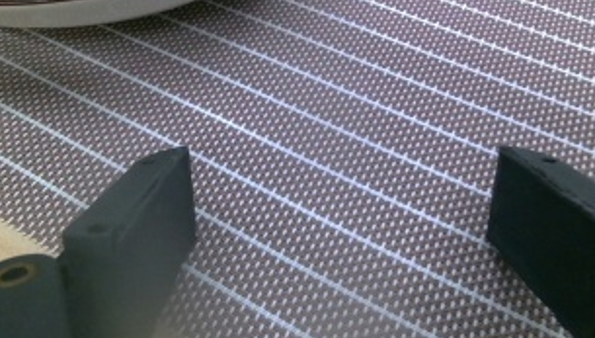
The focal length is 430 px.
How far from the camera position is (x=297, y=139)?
0.117 meters

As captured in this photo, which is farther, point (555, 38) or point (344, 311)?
point (555, 38)

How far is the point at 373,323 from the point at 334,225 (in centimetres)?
2.4

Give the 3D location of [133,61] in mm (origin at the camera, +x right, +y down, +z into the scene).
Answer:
(-51, -34, 131)

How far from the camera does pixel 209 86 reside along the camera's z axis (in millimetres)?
126

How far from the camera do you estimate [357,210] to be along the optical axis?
0.354 feet

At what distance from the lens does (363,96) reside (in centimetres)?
12.4

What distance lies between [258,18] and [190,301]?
9.0cm

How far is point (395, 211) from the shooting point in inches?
4.24

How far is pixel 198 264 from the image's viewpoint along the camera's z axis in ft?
0.337

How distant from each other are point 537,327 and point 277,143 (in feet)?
0.249

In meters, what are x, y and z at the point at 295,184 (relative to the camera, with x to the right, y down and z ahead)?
(0.000, 0.004, 0.111)

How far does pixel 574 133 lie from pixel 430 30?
0.053 metres

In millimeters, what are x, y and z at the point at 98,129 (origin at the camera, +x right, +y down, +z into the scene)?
(-56, -11, 120)

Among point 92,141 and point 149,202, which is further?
point 92,141

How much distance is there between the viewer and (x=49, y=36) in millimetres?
137

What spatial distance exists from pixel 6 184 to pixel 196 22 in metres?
0.073

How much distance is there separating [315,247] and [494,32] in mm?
92

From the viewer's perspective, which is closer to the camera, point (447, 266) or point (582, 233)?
point (582, 233)

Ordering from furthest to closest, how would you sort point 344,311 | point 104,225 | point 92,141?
point 92,141
point 344,311
point 104,225

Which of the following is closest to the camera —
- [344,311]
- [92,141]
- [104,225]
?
[104,225]

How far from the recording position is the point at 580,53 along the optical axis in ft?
0.426

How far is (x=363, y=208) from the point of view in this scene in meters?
0.108
